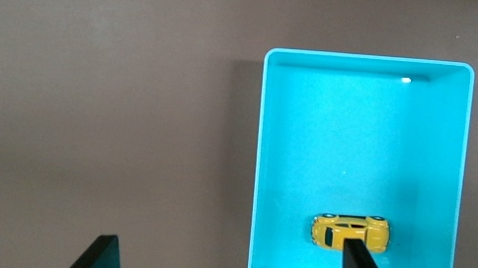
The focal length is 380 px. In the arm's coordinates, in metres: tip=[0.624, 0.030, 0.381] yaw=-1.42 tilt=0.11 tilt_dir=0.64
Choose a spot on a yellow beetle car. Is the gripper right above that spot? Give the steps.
Yellow beetle car: pixel (330, 229)
Going straight down, the gripper lands at: (260, 153)
Gap right in the image ~ 0.090 m
Gap up in the image ~ -0.115 m
Image right, in the arm's axes = (cos(yaw), sin(yaw)) = (cos(-1.42), sin(-1.42)) = (0.150, -0.989)
Image up, in the arm's axes = (-sin(yaw), cos(yaw)) = (0.989, 0.150)
Move = gap right * image right + gap up * image up = 0.090 * (0.150, -0.989) + (-0.115) * (0.989, 0.150) = (-0.100, -0.106) m
Target = tip + move = (0.624, 0.030) + (-0.100, -0.106) = (0.524, -0.076) m
Distance to move = sqrt((-0.100)**2 + (-0.106)**2) = 0.146 m
Lined up (within 0.02 m)? 0.146 >= 0.02, so no
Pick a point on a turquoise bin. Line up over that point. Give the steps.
Turquoise bin: pixel (362, 133)
Going straight down, the gripper lands at: (260, 153)
Gap right in the image ~ 0.140 m
Gap up in the image ~ 0.013 m
Image right, in the arm's axes = (cos(yaw), sin(yaw)) = (cos(-1.42), sin(-1.42)) = (0.150, -0.989)
Image up, in the arm's axes = (-sin(yaw), cos(yaw)) = (0.989, 0.150)
Move = gap right * image right + gap up * image up = 0.140 * (0.150, -0.989) + 0.013 * (0.989, 0.150) = (0.034, -0.137) m
Target = tip + move = (0.624, 0.030) + (0.034, -0.137) = (0.658, -0.107) m
Distance to move = sqrt(0.034**2 + (-0.137)**2) = 0.141 m
Lined up before the move (within 0.02 m)? 0.141 >= 0.02, so no
